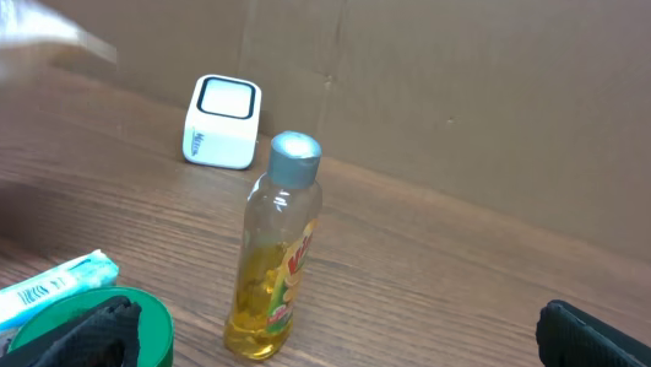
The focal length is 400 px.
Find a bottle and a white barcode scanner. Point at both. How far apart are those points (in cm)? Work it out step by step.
Bottle: at (285, 198), depth ≈ 23.9 cm
White barcode scanner: at (222, 118), depth ≈ 51.0 cm
Offset in the image plane ≈ 15.0 cm
Depth offset = 51.0 - 23.9 = 27.1 cm
Distance = sqrt(offset in the image plane^2 + depth offset^2) = sqrt(15.0^2 + 27.1^2) = 31.0 cm
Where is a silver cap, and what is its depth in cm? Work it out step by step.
Location: (296, 150)
Edge pixels: (290, 188), (298, 132)
Size in the image = sqrt((298 - 290)^2 + (188 - 132)^2) = 57 px
True size ≈ 3.5 cm
Depth = focal length * true size / size in the image = 400 * 3.5 / 57 = 24.6 cm
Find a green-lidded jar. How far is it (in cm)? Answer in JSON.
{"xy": [157, 328], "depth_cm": 19.4}
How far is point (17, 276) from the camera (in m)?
0.298
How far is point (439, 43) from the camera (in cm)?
55.7
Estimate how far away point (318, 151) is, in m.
0.239
